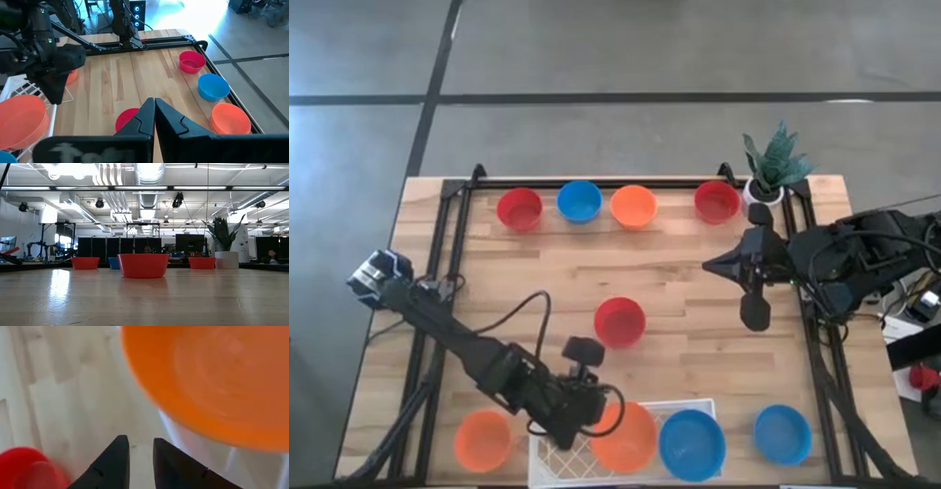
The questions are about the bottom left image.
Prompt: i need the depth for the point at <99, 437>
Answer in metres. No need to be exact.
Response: 0.31 m

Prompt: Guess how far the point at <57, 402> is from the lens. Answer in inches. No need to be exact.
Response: 13 in

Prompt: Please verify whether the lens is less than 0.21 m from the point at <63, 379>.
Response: no

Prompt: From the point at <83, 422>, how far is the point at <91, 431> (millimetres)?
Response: 16 mm

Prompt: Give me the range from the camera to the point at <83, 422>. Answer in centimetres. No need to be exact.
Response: 32 cm

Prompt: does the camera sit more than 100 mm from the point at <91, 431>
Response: yes

